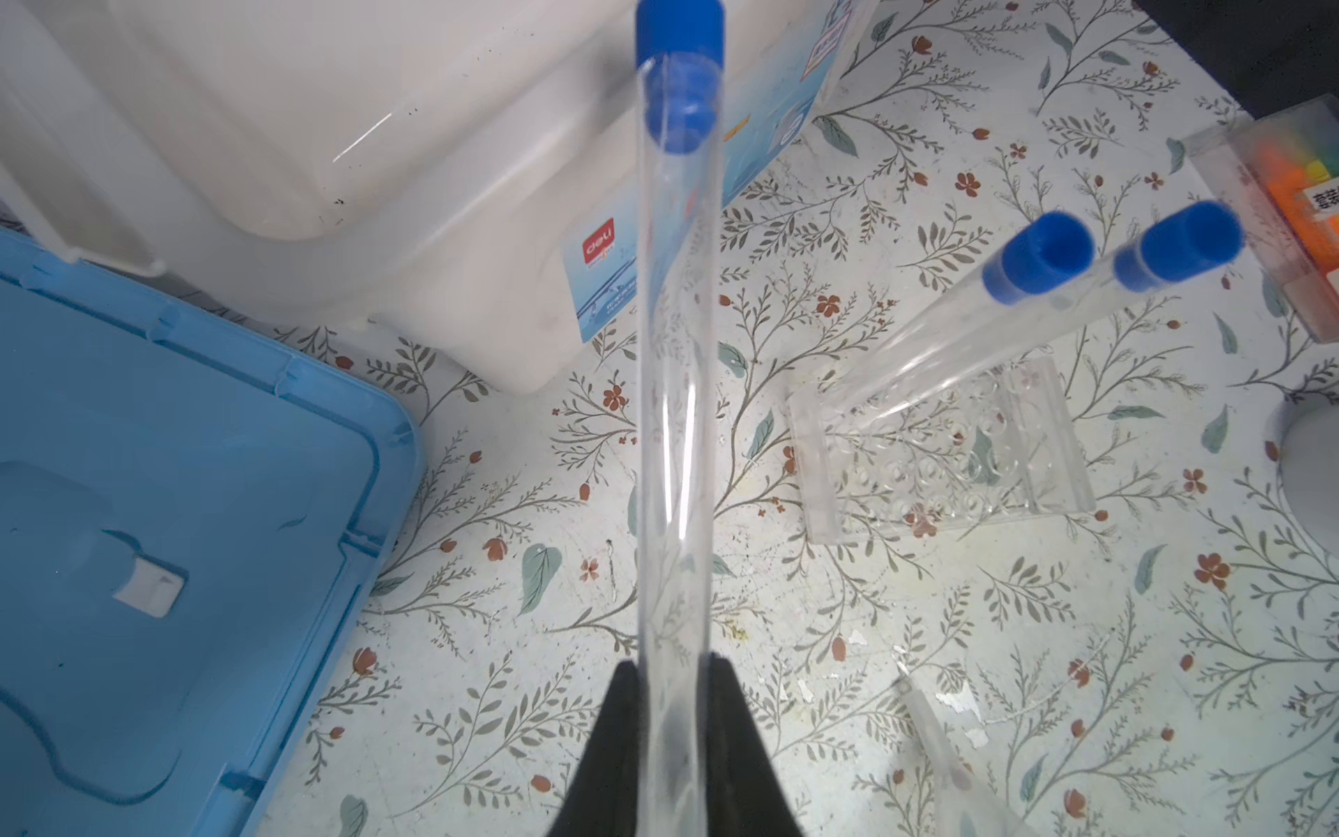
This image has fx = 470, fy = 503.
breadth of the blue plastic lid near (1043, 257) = 0.6 inches
